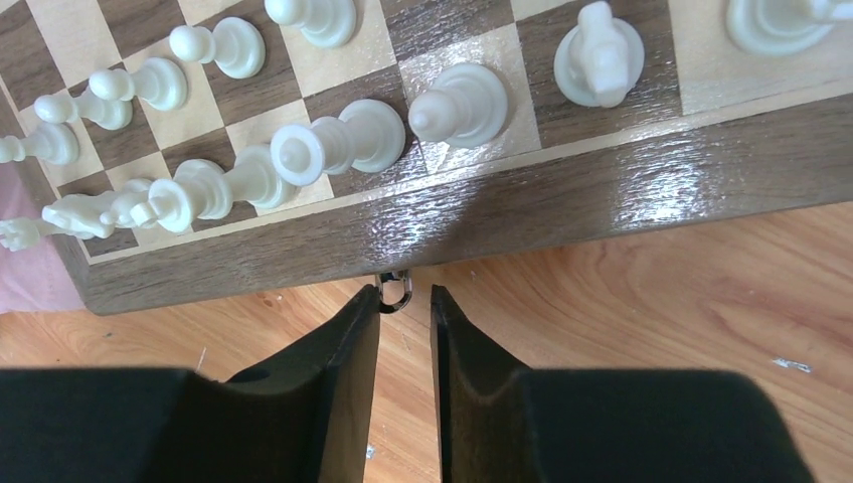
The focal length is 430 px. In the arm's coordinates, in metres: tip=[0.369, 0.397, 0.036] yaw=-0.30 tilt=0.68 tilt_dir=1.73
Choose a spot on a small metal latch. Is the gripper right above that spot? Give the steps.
Small metal latch: pixel (395, 292)
Where the gripper would land: (415, 285)
Error right in the image ≈ -0.008 m
Error up in the image ≈ -0.004 m
Image right, in the arm's axes = (cos(yaw), sin(yaw)) = (cos(-0.30), sin(-0.30)) = (0.955, -0.296)
Image up, in the arm's axes = (-sin(yaw), cos(yaw)) = (0.296, 0.955)
Move = error right × image right + error up × image up = -0.008 × (0.955, -0.296) + (-0.004) × (0.296, 0.955) = (-0.009, -0.001) m
Goal = tip + move = (0.369, 0.397) + (-0.009, -0.001) = (0.360, 0.396) m
Distance to move = √((-0.009)² + (-0.001)²) = 0.009 m
Lined up (within 0.02 m)? 0.009 < 0.02, so yes
